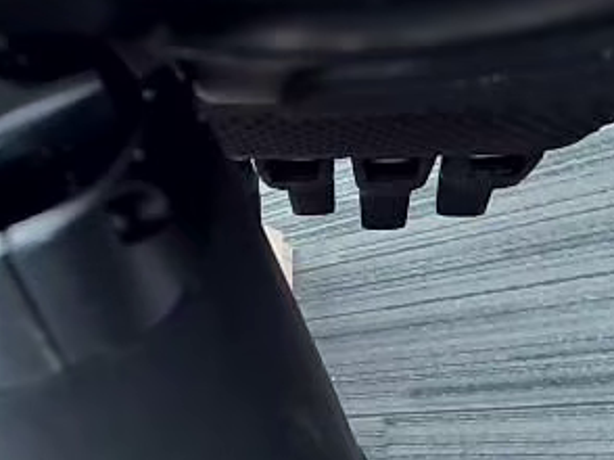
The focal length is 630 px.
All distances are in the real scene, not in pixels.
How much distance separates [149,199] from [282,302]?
20 millimetres

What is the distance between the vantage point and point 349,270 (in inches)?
29.79

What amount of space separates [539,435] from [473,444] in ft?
0.22

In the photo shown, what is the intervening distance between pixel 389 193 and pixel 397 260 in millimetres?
598

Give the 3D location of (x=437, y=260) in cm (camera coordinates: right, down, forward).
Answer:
(14.6, 3.6, 69.8)

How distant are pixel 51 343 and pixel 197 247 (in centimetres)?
1.4

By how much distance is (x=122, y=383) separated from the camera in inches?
1.97

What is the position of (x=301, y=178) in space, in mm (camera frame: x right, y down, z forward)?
(-1, -10, 128)

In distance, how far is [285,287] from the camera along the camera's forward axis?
67 mm

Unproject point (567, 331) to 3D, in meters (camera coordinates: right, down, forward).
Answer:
(0.252, 0.099, 0.604)

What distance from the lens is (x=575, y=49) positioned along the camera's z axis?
5.1cm

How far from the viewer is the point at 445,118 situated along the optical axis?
0.212 feet

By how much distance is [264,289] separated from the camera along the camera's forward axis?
0.199ft

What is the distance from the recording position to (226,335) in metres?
0.06

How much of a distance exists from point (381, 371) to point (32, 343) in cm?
67.8

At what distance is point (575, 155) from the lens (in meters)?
0.64

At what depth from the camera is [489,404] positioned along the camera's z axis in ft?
2.05

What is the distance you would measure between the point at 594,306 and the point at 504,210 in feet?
0.44
